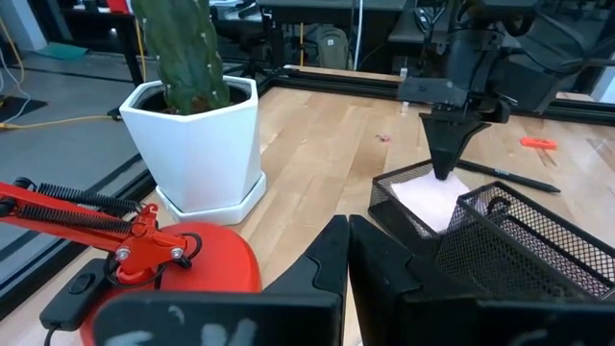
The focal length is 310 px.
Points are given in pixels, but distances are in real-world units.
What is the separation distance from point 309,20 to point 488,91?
806mm

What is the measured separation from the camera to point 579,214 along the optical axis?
0.386 metres

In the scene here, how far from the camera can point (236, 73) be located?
10.241ft

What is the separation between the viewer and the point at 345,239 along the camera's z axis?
0.084 metres

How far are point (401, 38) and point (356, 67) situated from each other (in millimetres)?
160

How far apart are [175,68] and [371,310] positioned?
0.955ft

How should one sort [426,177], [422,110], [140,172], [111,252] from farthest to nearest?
[422,110] > [140,172] > [426,177] > [111,252]

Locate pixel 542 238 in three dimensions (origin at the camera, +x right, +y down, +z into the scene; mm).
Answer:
(182, 49, 241)

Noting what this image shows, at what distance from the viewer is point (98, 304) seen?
9.55 inches

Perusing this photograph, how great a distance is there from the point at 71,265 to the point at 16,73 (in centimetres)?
455.4

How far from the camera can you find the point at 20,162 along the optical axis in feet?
6.677

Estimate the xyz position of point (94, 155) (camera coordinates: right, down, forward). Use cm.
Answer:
(-148.9, -14.6, 212.7)

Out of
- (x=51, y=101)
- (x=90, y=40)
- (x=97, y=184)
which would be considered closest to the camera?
(x=97, y=184)

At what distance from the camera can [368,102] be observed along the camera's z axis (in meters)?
0.677

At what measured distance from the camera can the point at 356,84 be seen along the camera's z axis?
0.732 meters

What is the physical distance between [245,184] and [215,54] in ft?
0.458

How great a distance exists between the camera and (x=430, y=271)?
66mm

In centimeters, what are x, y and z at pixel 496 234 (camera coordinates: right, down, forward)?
(13.7, 4.2, 22.7)

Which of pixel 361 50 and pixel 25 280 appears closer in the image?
pixel 25 280

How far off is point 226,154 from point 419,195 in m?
0.216

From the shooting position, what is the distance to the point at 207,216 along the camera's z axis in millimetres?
350

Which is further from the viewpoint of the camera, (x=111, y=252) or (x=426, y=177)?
(x=426, y=177)

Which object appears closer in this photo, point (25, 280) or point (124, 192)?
point (25, 280)
